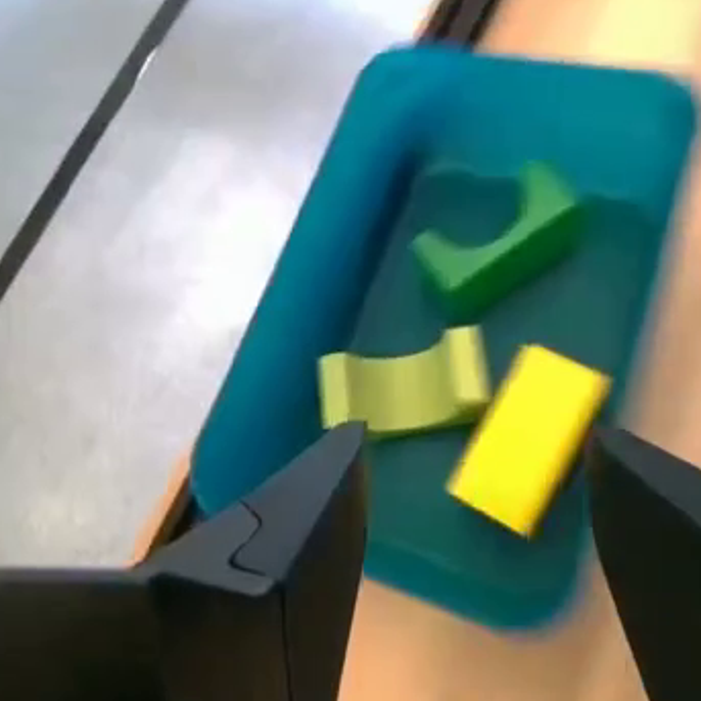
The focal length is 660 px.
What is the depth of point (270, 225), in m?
1.41
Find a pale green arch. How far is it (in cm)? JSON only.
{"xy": [401, 387], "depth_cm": 25.2}
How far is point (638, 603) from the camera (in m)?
0.09
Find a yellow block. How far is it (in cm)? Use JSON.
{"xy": [526, 440], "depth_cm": 21.9}
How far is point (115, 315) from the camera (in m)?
1.43
